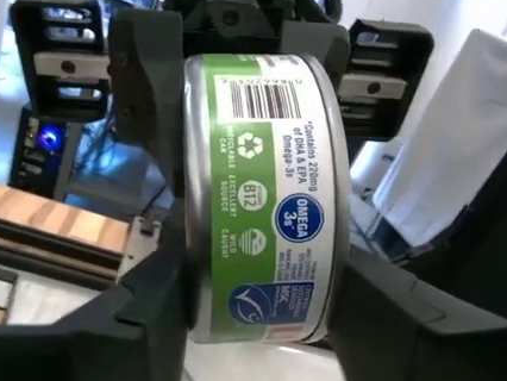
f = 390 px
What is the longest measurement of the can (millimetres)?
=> 68
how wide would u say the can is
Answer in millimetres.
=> 34
